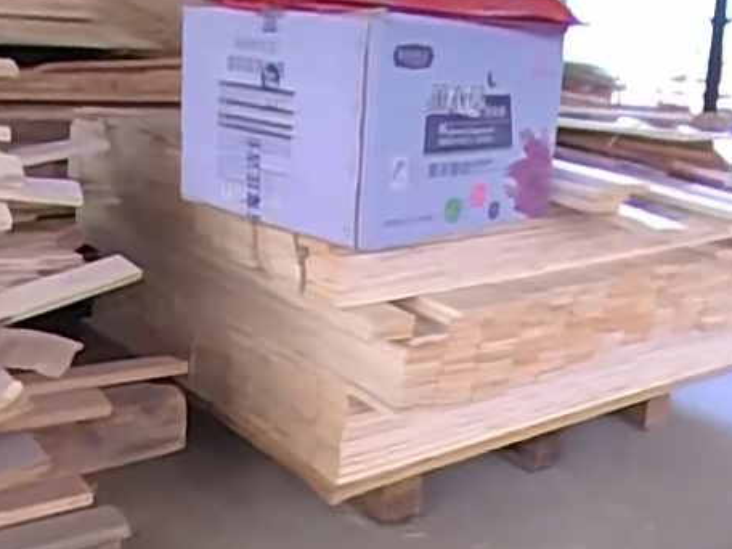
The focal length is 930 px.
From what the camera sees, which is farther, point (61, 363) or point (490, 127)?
point (490, 127)

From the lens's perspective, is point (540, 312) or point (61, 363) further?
point (540, 312)

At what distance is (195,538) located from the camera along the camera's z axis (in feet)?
5.157

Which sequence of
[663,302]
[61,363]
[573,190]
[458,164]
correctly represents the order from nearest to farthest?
[61,363]
[458,164]
[573,190]
[663,302]

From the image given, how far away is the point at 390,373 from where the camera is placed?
129.6cm

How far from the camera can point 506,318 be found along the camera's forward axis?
1.404 m

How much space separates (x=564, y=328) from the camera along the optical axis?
1.510 metres

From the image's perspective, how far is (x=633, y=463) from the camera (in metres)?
1.847

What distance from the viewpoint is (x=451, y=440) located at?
1.588 meters

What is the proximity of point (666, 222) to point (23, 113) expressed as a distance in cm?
134.0

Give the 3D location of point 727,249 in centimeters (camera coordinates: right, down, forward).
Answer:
(73.1, -5.0, 186.7)

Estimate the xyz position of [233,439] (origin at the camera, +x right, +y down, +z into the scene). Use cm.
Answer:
(-24.2, 30.1, 170.7)

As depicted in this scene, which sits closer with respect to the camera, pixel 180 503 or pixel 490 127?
pixel 490 127

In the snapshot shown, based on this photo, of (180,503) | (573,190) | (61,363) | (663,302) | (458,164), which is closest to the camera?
(61,363)

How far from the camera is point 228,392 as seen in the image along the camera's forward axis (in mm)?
1646

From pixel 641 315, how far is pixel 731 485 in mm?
409

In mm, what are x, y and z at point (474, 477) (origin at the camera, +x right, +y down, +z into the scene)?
(197, 369, 1696)

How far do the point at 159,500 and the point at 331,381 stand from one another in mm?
397

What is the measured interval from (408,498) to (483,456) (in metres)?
0.189

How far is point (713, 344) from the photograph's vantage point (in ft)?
6.781

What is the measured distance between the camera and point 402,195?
3.976 ft

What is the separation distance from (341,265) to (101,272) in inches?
12.84

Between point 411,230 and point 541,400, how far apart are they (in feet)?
1.920
